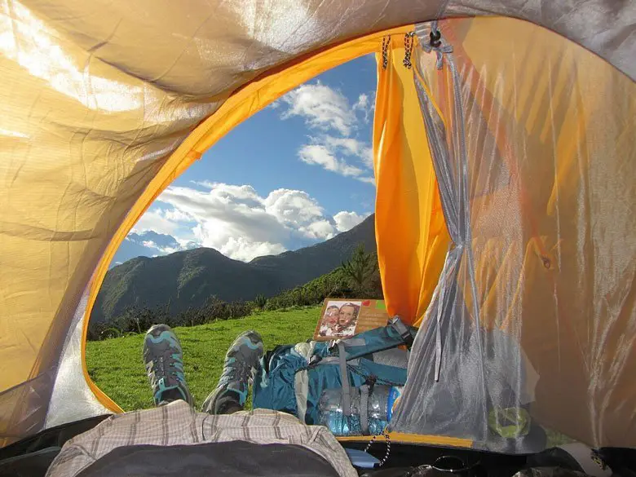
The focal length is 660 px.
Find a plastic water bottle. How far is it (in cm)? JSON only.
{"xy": [353, 421], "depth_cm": 192.7}
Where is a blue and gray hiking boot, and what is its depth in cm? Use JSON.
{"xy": [236, 375], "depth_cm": 212.4}
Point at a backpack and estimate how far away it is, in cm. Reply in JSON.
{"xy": [330, 367], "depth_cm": 206.1}
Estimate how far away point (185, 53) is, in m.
1.444
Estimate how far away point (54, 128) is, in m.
1.460
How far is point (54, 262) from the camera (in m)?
1.645
